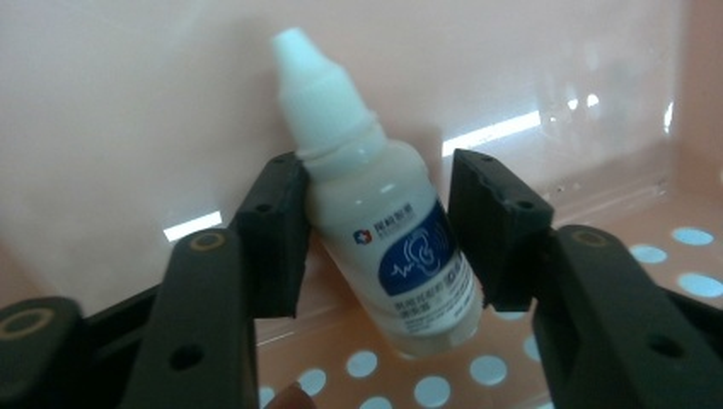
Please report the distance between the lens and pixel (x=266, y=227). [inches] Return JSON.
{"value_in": 2.8}

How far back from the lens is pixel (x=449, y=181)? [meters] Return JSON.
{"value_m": 0.105}

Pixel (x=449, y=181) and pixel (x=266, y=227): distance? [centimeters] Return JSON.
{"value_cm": 5.6}

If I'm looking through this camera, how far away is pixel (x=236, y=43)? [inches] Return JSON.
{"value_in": 3.5}

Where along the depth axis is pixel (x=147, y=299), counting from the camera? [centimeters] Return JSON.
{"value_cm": 6.7}

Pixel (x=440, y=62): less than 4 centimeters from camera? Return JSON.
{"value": false}

